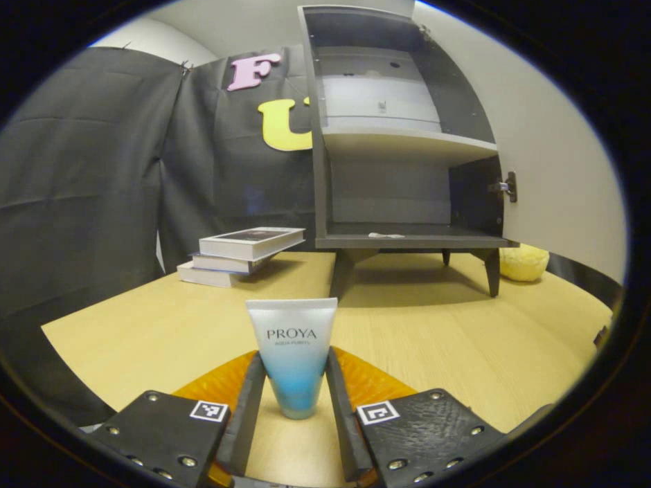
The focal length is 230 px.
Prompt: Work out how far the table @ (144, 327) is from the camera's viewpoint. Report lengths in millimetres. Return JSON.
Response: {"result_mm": 257}

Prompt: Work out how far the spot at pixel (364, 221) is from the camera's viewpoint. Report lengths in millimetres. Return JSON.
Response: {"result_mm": 600}

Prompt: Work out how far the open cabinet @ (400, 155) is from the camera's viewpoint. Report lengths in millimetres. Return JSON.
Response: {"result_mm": 448}

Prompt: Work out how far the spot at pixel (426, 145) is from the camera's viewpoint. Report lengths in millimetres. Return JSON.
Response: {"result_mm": 342}

